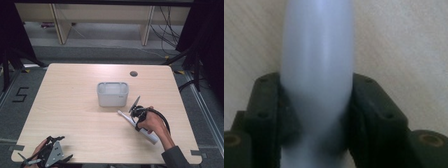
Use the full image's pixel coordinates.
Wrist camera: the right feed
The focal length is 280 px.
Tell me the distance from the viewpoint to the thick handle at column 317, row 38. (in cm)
8.0 cm
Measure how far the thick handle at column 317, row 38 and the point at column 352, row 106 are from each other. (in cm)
2.5 cm
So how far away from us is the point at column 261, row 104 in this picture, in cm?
7.5 cm
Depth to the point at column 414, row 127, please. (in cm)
12.4 cm
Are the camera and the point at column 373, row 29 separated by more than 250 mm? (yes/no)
No
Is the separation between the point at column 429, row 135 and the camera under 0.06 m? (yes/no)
No
